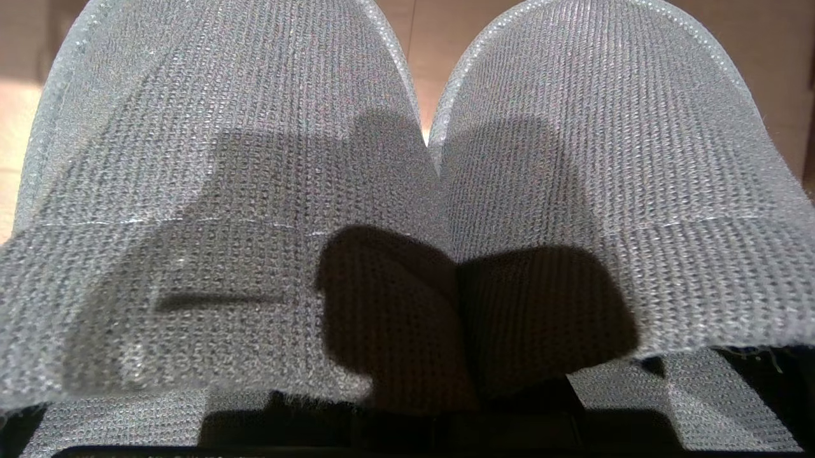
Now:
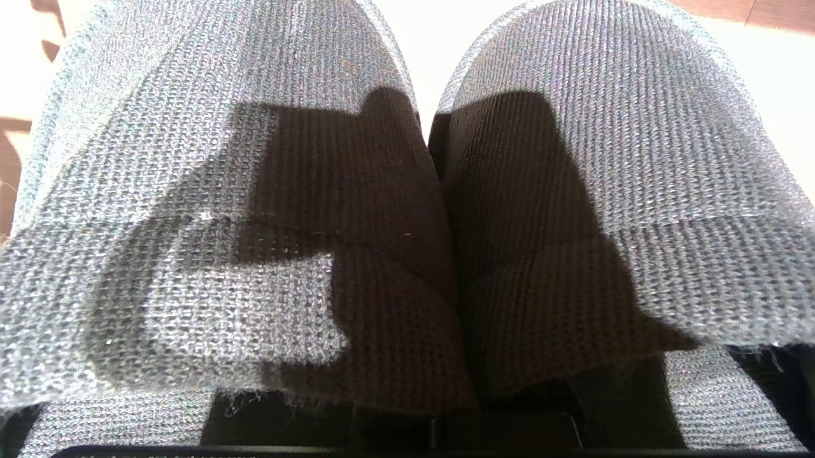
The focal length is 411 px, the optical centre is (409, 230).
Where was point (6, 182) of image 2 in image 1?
hidden
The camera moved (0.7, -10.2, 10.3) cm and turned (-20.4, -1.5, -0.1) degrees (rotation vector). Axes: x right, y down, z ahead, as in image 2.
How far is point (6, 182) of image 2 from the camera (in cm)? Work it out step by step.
Match in image 1: hidden, so can't triangulate
Depth: about 43.4 cm
